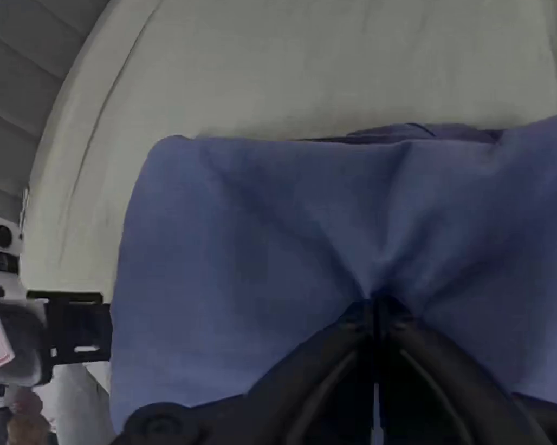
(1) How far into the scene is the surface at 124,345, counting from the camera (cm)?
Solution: Approx. 22.5cm.
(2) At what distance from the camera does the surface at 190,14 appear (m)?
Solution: Approx. 0.289m.
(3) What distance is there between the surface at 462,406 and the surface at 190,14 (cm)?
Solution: Approx. 38.5cm.
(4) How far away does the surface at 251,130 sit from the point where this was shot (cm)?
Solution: Approx. 18.6cm.
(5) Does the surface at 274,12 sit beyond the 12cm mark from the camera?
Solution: Yes.
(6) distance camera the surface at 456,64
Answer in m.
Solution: Approx. 0.118m.
